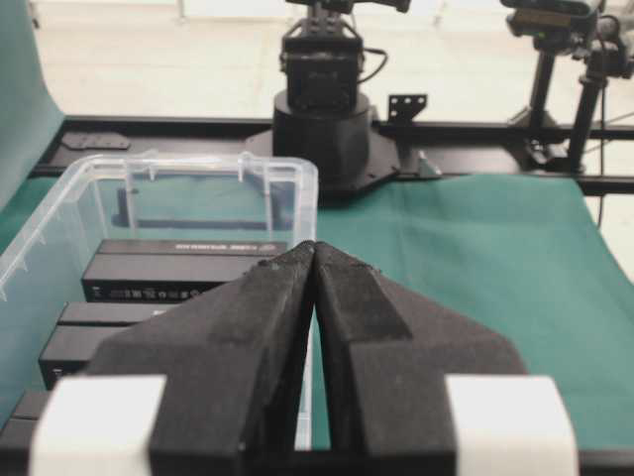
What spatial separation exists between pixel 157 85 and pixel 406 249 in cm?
244.9

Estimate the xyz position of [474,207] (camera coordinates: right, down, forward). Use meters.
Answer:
(0.198, -0.031, 0.742)

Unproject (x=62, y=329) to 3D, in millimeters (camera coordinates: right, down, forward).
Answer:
(-153, 60, 396)

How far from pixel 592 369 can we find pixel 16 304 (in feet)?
1.457

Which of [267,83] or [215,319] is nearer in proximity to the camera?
[215,319]

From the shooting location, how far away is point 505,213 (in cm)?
73.5

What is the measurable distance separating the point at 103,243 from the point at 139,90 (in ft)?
8.193

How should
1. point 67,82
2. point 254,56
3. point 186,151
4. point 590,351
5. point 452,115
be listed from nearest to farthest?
point 590,351, point 186,151, point 452,115, point 67,82, point 254,56

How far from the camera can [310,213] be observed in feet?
1.475

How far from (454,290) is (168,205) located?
0.286 m

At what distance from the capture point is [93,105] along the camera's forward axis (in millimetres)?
2662

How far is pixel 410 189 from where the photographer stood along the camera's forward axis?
0.777 meters

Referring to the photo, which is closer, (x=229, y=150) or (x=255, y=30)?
(x=229, y=150)

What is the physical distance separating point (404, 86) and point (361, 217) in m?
2.279

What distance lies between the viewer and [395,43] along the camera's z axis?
3487 mm

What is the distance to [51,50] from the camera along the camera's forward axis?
3324 millimetres

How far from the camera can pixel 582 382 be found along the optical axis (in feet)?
1.675

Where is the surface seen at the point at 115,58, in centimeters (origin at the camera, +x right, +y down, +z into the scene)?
(-97.5, -90.1, 322.1)

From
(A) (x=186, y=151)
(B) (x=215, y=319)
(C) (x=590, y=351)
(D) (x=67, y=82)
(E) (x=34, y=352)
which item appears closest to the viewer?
(B) (x=215, y=319)

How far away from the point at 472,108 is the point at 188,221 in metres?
2.330

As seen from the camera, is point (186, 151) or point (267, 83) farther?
point (267, 83)

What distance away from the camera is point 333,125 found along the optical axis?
73.5 centimetres

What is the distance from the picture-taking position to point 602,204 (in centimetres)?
82.1
